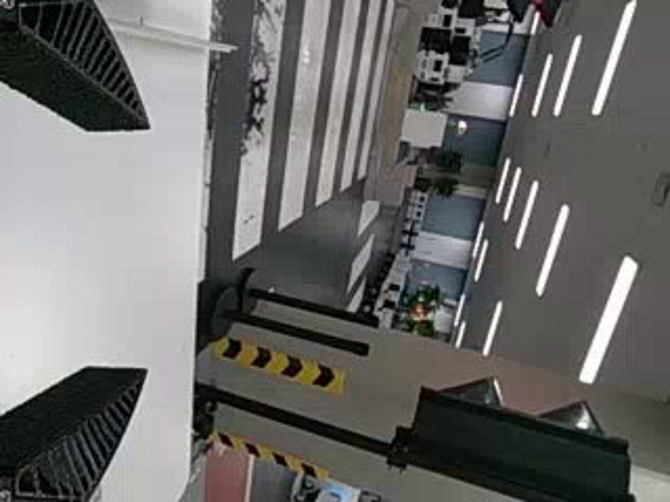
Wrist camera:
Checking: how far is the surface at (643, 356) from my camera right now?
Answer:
I'd say 329.4 centimeters.
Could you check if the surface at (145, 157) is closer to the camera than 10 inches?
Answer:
No
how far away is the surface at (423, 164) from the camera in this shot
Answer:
That's 1506.2 centimeters.
